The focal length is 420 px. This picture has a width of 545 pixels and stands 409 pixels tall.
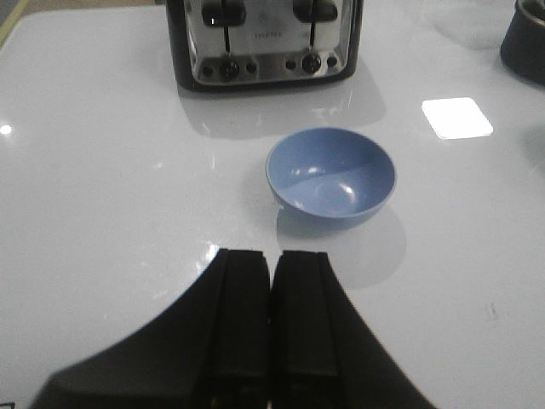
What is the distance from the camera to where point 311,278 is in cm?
10.1

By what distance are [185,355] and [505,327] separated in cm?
37.8

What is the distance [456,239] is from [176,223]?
0.952 feet

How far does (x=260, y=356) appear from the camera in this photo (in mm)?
76

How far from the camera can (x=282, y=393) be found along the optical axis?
0.07 m

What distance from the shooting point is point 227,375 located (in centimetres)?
7.2

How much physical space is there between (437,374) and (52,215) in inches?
15.90

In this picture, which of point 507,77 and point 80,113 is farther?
point 507,77

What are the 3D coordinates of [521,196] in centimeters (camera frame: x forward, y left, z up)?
(46.6, -27.5, -1.2)

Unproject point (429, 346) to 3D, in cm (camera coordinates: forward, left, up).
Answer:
(35.5, -13.2, -13.5)

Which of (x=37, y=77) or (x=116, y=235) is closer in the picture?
(x=116, y=235)

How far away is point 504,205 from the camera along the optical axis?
1.501 feet

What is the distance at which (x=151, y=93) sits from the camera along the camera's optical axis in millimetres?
603

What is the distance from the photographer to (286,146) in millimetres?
455

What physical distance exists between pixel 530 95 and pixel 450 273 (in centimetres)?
34.8

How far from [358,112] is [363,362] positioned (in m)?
0.52

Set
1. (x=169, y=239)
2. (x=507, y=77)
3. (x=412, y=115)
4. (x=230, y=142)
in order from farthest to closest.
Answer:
(x=507, y=77) → (x=412, y=115) → (x=230, y=142) → (x=169, y=239)

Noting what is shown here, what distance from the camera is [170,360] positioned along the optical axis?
0.07 m

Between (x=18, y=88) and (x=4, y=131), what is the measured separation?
9.8 cm

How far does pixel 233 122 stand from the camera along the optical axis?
558 millimetres

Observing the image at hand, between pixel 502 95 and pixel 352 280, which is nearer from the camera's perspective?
pixel 352 280

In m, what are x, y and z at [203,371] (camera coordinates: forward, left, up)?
(0.067, 0.011, -0.030)

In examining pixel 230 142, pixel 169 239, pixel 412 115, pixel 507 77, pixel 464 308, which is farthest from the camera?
pixel 507 77
